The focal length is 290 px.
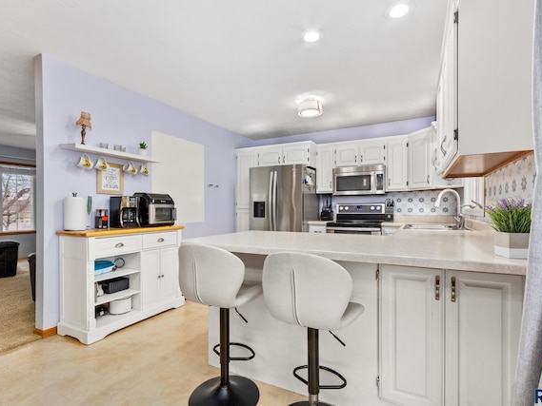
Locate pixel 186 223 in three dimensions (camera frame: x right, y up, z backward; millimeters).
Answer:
(-1182, -292, -4109)

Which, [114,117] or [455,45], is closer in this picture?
[455,45]

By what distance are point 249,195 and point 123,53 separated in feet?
9.31

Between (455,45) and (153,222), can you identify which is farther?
(153,222)

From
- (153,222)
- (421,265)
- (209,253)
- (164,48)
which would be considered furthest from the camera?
(153,222)

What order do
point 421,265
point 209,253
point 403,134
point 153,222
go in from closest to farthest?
point 421,265, point 209,253, point 153,222, point 403,134

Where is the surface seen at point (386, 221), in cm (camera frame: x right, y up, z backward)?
(177, -28, -442)

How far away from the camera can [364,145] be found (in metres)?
4.40

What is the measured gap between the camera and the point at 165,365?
2128 millimetres

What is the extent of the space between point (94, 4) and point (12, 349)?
8.80 ft

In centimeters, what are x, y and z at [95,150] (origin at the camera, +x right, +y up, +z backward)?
(-167, 50, -283)

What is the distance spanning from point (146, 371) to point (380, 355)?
5.25 ft

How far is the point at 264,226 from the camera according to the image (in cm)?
468

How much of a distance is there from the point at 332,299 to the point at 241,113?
347cm

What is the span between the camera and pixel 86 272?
8.25ft

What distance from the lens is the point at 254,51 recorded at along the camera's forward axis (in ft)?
8.23

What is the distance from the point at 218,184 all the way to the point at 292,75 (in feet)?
7.72

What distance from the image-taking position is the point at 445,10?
195 cm

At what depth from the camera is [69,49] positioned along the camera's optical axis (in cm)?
252

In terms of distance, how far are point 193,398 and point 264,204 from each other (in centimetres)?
323

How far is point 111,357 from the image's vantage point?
225 cm

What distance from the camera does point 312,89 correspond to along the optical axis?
3282 mm

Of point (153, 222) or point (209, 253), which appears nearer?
point (209, 253)
